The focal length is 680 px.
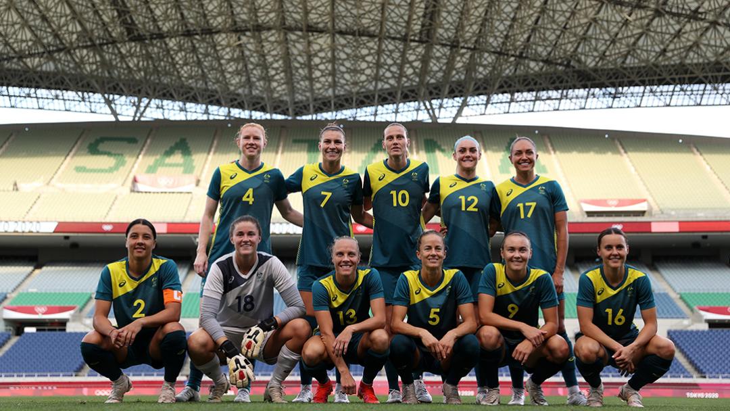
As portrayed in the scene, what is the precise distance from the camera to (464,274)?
593cm

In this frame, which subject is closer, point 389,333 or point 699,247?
point 389,333

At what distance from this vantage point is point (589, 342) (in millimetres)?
5469

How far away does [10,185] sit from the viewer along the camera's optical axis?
2830 centimetres

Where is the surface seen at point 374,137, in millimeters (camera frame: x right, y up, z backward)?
(456, 3157, -31672)

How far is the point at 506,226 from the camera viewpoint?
6184mm

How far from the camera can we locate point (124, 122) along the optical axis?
106 feet

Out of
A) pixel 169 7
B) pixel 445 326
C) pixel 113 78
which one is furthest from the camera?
pixel 113 78

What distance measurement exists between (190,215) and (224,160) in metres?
4.73

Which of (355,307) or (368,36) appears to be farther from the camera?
(368,36)

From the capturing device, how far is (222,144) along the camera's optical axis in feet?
104

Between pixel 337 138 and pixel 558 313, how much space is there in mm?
2463

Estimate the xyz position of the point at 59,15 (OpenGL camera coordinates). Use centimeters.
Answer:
(-1109, 690, -2470)

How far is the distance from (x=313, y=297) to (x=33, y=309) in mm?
20014

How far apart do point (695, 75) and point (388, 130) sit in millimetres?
24849

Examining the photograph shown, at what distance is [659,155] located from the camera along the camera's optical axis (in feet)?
101

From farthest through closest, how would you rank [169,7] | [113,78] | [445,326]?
[113,78] > [169,7] > [445,326]

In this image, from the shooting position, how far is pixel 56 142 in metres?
31.6

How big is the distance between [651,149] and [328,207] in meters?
28.5

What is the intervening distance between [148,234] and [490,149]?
2668cm

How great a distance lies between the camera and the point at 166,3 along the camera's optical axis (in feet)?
78.1

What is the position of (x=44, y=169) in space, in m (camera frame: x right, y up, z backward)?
(-13.90, 1.57, -29.53)

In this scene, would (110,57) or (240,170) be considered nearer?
(240,170)
